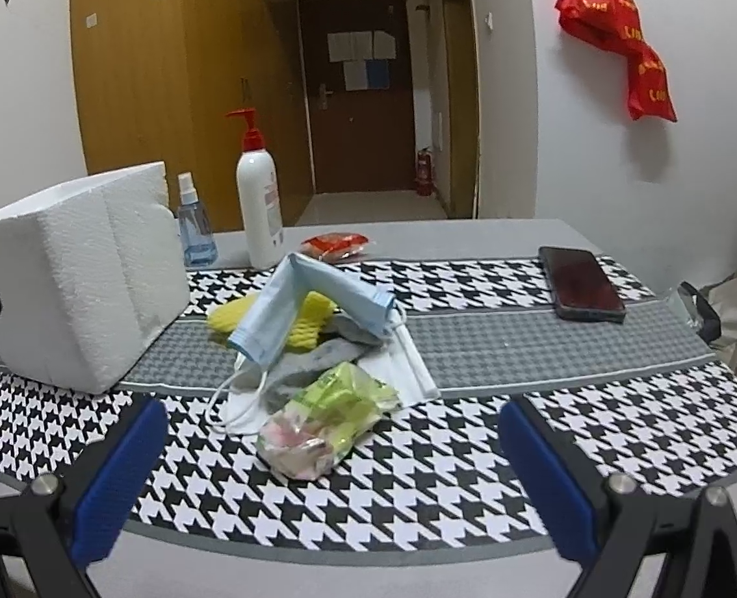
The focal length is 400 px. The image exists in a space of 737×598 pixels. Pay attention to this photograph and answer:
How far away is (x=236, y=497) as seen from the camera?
0.202m

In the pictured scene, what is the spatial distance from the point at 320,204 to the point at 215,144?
2122 mm

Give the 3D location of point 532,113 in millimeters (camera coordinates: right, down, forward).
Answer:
(603, -651, 1232)

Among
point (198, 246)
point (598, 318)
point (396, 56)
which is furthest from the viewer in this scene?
point (396, 56)

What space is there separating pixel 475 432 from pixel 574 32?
1.395 metres

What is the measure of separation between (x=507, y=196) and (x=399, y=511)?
168.1 cm

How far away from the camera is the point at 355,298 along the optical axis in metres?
0.297

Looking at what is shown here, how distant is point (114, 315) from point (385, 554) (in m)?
0.273

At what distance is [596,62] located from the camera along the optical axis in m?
1.068

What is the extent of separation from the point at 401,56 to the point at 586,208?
2.858 metres

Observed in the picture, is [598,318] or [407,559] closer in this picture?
[407,559]

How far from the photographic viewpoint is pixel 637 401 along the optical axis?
0.246 metres

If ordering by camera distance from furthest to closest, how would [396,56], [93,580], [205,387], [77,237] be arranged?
[396,56] → [205,387] → [77,237] → [93,580]

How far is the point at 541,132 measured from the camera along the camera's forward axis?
3.983 ft

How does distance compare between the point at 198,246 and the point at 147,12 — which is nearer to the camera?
the point at 198,246

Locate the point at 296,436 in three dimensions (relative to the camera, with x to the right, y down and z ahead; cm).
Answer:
(-3.8, 7.6, 20.8)

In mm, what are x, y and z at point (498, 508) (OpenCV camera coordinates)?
(74, 115, 190)

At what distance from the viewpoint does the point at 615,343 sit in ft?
1.025

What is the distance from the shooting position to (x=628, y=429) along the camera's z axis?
0.736ft

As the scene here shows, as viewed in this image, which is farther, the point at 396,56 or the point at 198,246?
the point at 396,56

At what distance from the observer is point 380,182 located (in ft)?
12.928

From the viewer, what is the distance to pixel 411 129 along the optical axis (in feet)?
12.060

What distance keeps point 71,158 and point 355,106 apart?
2.879 m
